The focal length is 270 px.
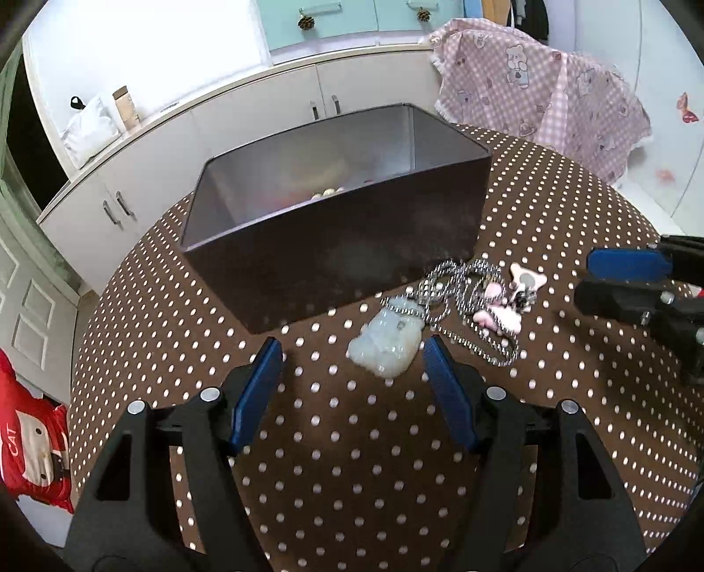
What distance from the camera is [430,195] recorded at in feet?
0.347

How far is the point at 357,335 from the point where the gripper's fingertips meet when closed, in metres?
0.005

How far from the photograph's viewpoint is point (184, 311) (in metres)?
0.157

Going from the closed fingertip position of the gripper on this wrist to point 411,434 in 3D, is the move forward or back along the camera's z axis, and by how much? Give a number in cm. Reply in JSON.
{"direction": "back", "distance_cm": 3.2}

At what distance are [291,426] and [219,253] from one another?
8.1cm

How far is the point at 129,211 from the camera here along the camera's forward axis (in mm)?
652

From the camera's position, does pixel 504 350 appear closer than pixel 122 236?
Yes

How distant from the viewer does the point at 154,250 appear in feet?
0.679

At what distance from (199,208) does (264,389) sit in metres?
0.092

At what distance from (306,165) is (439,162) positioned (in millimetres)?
87

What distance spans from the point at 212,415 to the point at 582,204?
28.1 cm

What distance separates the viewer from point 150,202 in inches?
26.41

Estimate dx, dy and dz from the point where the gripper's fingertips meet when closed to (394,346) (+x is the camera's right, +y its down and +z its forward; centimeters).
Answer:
(1.8, -0.2, -1.3)

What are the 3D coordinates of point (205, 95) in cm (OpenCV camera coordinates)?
(-40.2, -47.8, 54.6)

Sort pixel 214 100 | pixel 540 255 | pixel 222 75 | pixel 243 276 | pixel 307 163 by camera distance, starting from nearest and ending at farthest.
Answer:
pixel 243 276
pixel 540 255
pixel 307 163
pixel 214 100
pixel 222 75

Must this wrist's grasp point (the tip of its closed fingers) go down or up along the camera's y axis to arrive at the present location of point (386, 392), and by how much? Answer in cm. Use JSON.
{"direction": "down", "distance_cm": 1.9}

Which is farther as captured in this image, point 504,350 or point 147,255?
point 147,255

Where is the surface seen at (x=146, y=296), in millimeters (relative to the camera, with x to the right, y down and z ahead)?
(-164, 20, 171)

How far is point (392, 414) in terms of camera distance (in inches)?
4.16

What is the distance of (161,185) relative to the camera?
0.655 m

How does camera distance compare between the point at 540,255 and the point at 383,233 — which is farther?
the point at 540,255

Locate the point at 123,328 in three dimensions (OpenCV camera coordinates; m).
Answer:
(-0.180, 0.045, 0.154)

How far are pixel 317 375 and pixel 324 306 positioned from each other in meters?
0.036

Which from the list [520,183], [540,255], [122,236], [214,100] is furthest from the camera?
[122,236]

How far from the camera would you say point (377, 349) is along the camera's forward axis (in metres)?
0.118

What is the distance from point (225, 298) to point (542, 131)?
71.1cm

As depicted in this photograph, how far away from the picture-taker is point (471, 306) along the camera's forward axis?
128 millimetres
